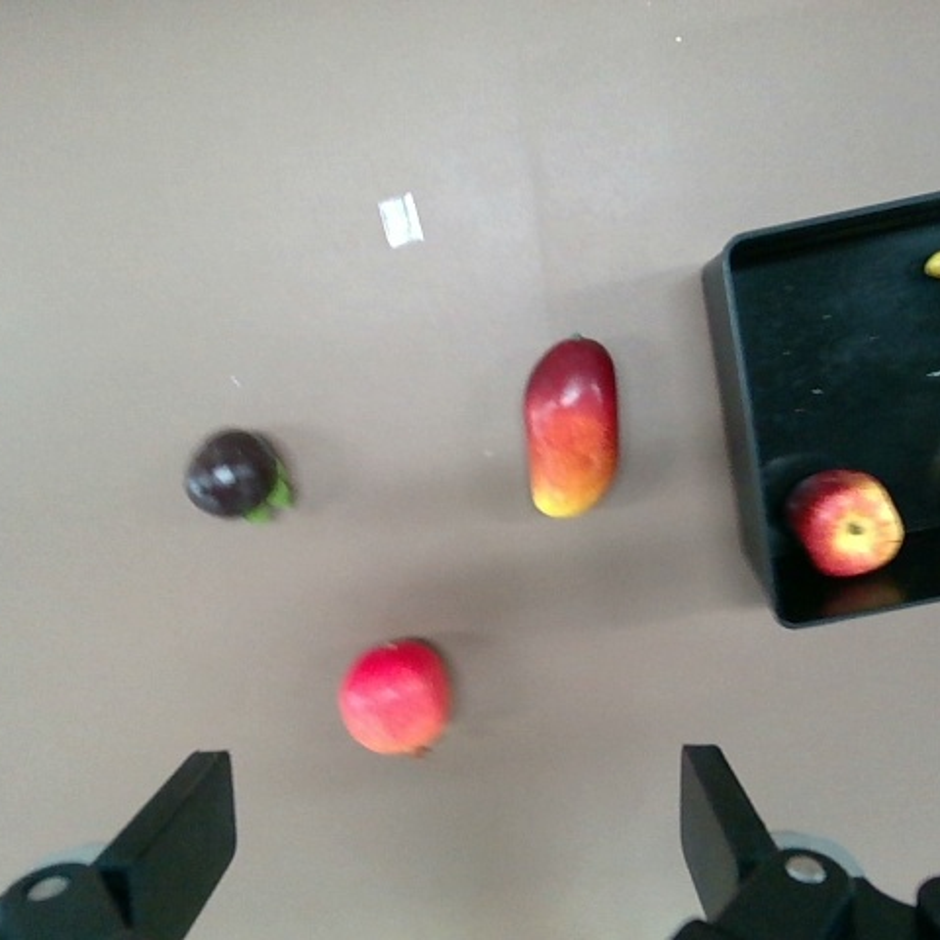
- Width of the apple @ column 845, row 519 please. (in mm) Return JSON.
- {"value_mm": 64}
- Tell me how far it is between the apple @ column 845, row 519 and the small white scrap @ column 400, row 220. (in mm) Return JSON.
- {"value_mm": 357}
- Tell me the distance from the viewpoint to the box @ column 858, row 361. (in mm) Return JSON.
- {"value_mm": 530}
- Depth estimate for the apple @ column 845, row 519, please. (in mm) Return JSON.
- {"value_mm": 495}
